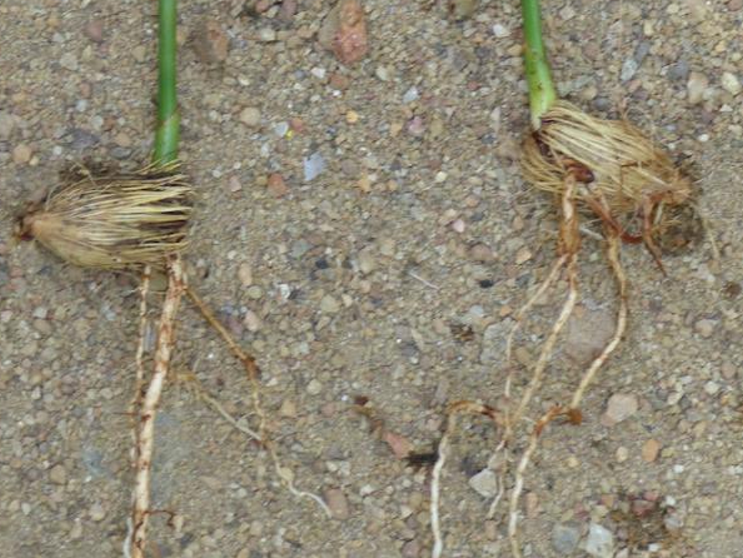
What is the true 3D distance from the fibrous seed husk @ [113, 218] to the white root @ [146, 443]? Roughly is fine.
That's roughly 6 centimetres.
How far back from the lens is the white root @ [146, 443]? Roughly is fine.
The depth is 52 centimetres.
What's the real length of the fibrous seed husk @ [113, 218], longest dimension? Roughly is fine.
It measures roughly 4 centimetres.
